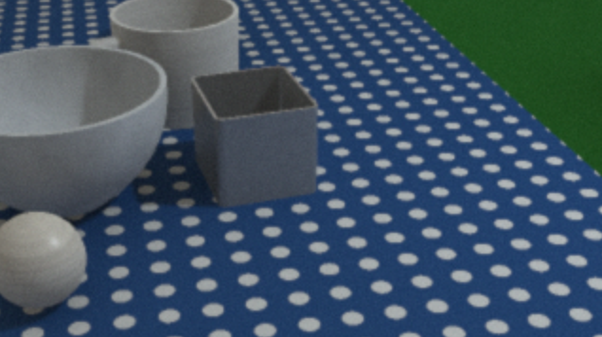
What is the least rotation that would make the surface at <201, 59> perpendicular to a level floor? approx. 2°
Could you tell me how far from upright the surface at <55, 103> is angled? approx. 25°
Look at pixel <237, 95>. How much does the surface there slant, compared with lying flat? approx. 90°
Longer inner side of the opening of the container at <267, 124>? approx. 6.0 cm
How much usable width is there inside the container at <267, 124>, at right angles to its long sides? approx. 5.3 cm
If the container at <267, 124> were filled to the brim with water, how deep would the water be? approx. 5.0 cm
